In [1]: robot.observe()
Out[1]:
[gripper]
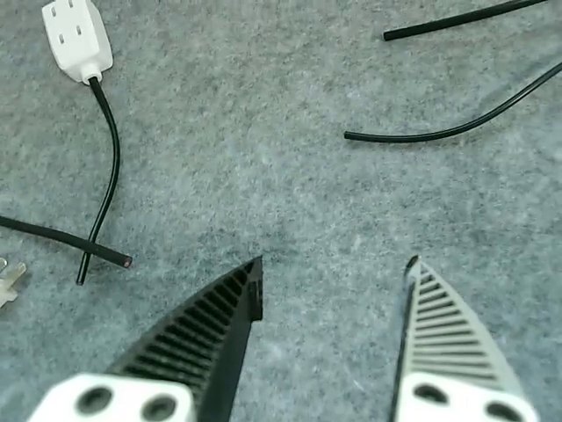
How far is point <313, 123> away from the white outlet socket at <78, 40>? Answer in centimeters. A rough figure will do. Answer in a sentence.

The distance separating point <313, 123> and the white outlet socket at <78, 40> is roughly 15 cm.

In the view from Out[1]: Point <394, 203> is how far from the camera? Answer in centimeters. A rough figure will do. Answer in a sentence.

The distance from the camera to point <394, 203> comes out to 19 cm.

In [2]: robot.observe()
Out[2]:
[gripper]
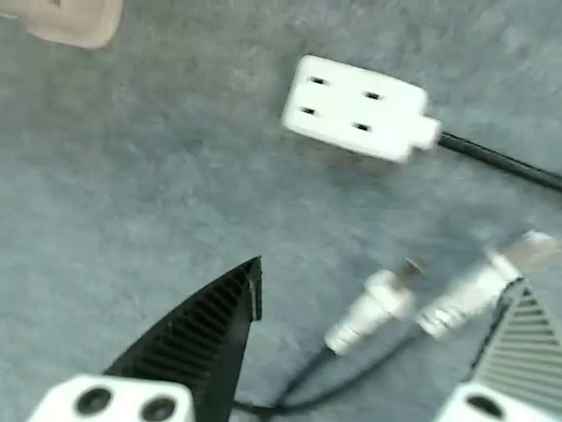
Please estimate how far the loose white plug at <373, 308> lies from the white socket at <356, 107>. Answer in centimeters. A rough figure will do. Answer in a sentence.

The distance from the loose white plug at <373, 308> to the white socket at <356, 107> is 8 cm.

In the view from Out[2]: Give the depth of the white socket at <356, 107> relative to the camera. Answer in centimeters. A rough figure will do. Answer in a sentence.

The white socket at <356, 107> is at a depth of 16 cm.

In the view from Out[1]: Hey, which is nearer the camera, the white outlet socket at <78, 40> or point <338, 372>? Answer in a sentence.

Looking at the white outlet socket at <78, 40> and point <338, 372>, what sits nearer the lens is point <338, 372>.

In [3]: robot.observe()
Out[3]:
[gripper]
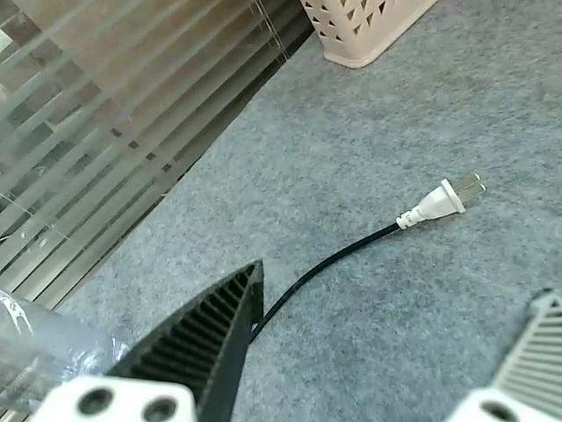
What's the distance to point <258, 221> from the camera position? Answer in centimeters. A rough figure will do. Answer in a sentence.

The estimated depth of point <258, 221> from the camera is 32 cm.

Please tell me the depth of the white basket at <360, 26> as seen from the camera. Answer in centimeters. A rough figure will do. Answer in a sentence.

Along the camera's viewing axis, the white basket at <360, 26> is 34 cm out.

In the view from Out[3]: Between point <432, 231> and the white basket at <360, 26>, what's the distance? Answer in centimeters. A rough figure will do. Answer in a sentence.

Point <432, 231> and the white basket at <360, 26> are 20 cm apart.

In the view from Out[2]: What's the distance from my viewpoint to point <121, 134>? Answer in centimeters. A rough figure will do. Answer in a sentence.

Looking through the camera, point <121, 134> is about 21 cm away.

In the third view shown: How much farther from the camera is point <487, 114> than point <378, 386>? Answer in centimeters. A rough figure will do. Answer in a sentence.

How much farther point <487, 114> is than point <378, 386> from the camera: 7 cm.

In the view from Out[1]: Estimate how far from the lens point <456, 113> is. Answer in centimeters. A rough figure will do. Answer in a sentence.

The camera depth at point <456, 113> is 19 cm.

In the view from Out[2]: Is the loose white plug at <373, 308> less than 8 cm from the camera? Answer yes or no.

No.

